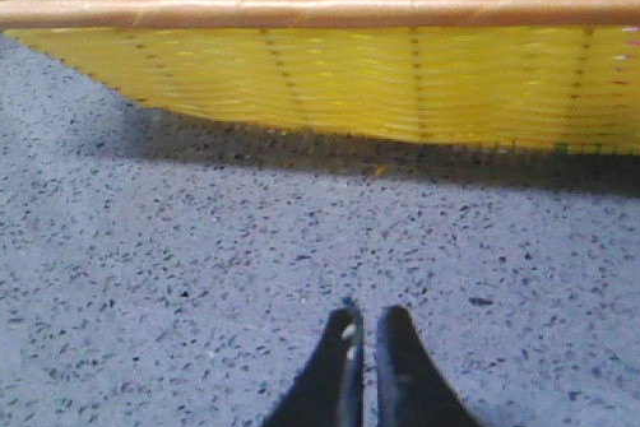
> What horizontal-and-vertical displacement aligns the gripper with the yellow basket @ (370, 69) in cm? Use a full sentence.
The gripper is lined up with the yellow basket @ (370, 69) once it moves 0.3 cm right and 3.6 cm up.
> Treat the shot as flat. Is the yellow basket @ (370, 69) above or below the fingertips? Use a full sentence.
In the shot, the yellow basket @ (370, 69) is above the fingertips.
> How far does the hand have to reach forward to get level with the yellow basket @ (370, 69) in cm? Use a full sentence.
The forward offset of the yellow basket @ (370, 69) from the gripper's fingertips along the tool axis is 9.7 cm.
